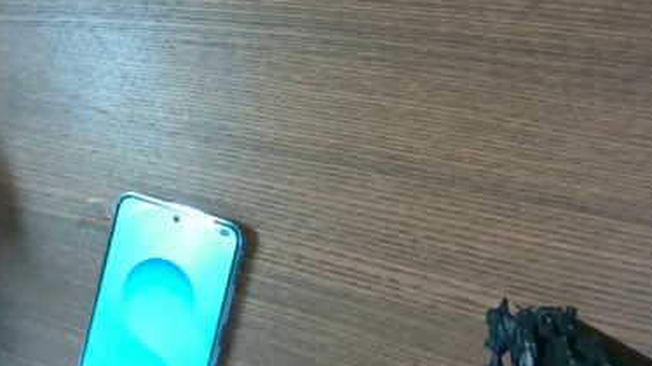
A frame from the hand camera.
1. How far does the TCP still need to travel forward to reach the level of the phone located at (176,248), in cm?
15.1 cm.
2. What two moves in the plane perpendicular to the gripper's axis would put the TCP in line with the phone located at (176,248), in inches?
Left: 1.5 in, down: 3.8 in.
